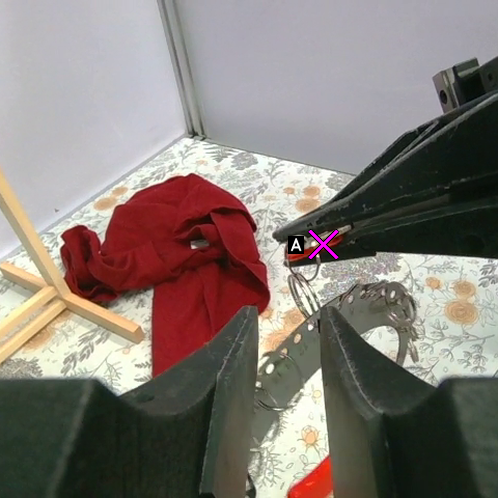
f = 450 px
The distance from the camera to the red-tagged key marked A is 164 millimetres.
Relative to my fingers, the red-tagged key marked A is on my right.
